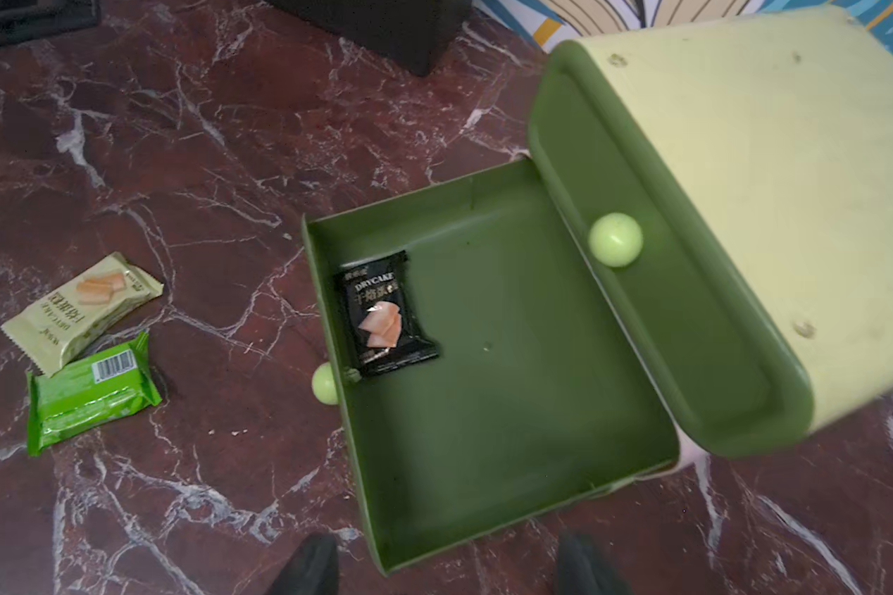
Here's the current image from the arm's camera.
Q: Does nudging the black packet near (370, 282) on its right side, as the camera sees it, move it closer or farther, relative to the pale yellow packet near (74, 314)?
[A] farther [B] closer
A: [B] closer
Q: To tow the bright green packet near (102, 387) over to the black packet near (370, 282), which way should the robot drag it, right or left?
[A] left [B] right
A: [B] right
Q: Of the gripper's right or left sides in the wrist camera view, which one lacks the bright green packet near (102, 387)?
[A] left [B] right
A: [B] right
